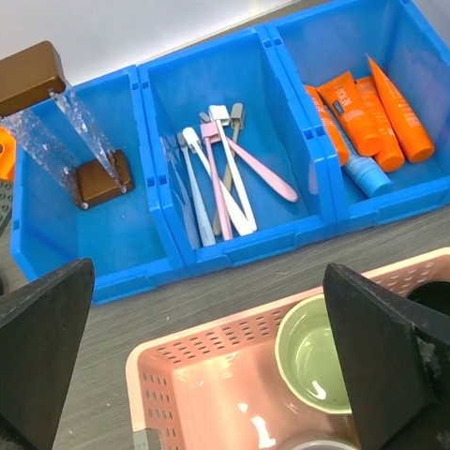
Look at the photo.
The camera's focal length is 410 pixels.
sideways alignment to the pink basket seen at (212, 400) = Right: 0.2 centimeters
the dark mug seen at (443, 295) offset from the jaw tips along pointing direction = 8.0 centimeters
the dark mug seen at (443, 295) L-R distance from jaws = Right: 18.6 centimeters
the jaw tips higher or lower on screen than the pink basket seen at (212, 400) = Higher
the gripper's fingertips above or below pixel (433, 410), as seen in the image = Above
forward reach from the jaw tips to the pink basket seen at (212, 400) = 3.4 centimeters
